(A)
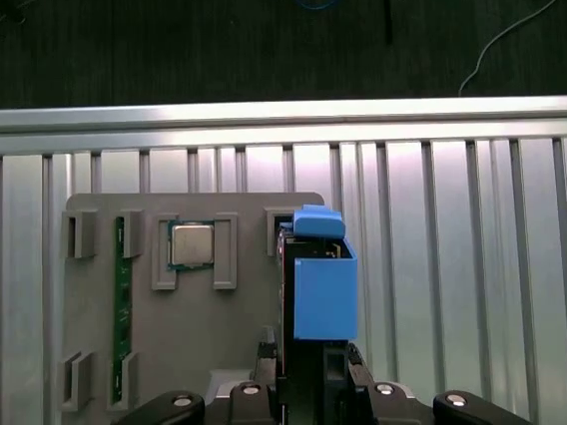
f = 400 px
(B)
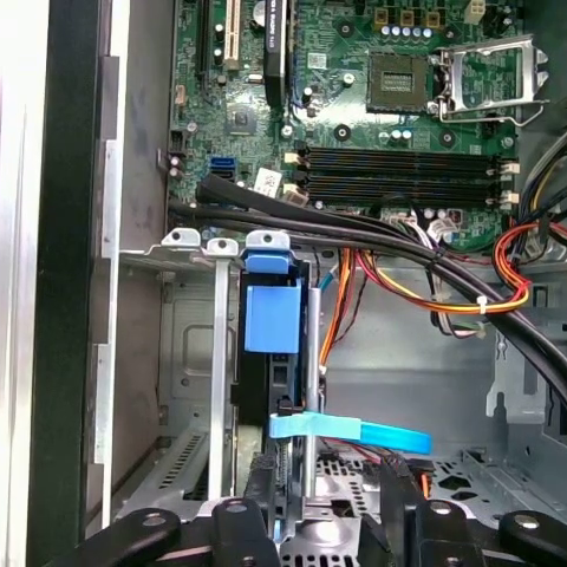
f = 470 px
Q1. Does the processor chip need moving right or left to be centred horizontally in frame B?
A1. left

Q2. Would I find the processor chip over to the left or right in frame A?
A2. left

